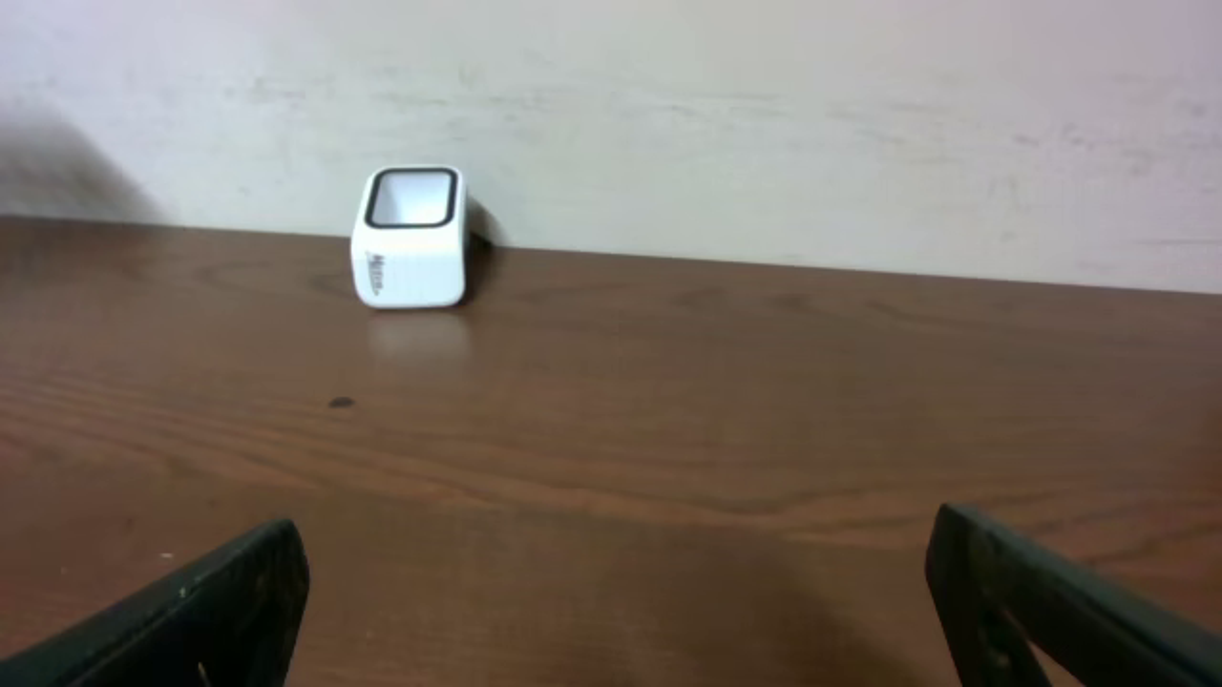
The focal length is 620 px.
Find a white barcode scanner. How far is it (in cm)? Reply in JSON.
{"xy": [409, 235], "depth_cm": 47.8}
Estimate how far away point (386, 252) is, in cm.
47.5
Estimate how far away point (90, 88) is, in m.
0.59
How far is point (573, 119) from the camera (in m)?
0.55
